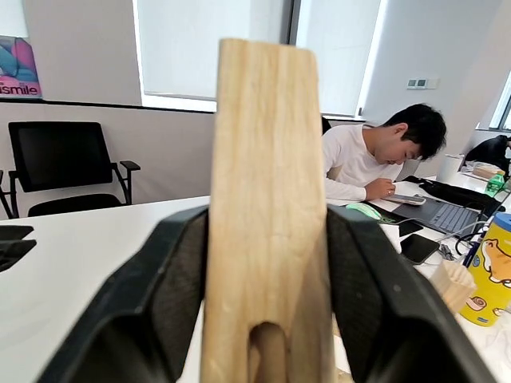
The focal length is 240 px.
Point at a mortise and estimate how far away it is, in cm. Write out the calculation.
Pixel: (267, 338)
Edges: (248, 353), (286, 352)
Span in pixels = √((286 − 248)² + (353 − 352)²) = 38 px
Actual span ≈ 1.1 cm
Depth = focal length × actual span / span in pixels = 240 × 1.1 / 38 = 6.9 cm
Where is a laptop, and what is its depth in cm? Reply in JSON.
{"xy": [441, 215], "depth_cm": 92.5}
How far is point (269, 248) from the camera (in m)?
0.080
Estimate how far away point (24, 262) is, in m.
0.476
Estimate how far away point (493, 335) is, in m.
0.437
